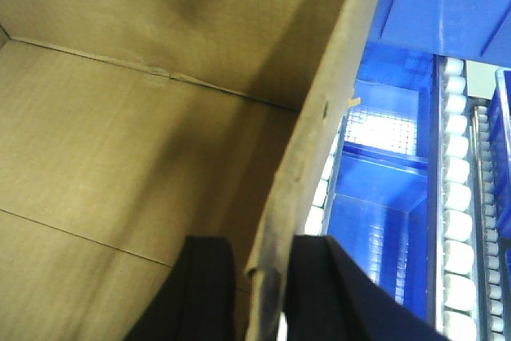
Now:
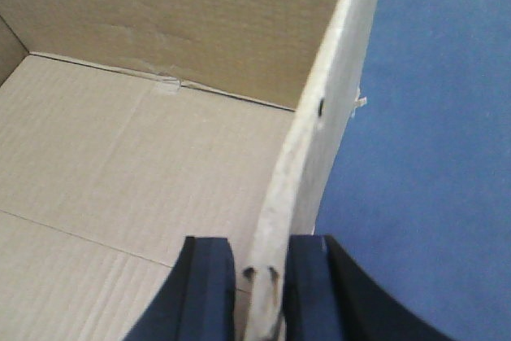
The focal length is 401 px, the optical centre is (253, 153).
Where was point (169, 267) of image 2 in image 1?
[165, 266]
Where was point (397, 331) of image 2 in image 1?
on the gripper
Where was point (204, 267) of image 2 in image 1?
on the gripper
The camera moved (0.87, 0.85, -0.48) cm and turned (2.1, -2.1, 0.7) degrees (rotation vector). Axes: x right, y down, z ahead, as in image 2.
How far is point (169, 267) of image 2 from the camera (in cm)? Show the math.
Same point in image 1: (165, 266)
Lens distortion: small
Without the rotation = (165, 266) rotated by (-2.1, 2.1, -0.7) degrees = (181, 282)
Parallax in y = 282 - 267 = 15 px
Pixels from centre = 282 - 153 = 129 px
Depth = (focal length * move down - pixels from centre * move ahead) / parallax = (401 * 0.85 - 129 * (-0.48)) / 15 = (340.85 - (-61.92)) / 15 = 402.77 / 15 = 26.9 cm
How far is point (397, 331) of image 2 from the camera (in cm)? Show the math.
Same point in image 1: it moves with the camera, so can't triangulate
Depth: about 6.7 cm
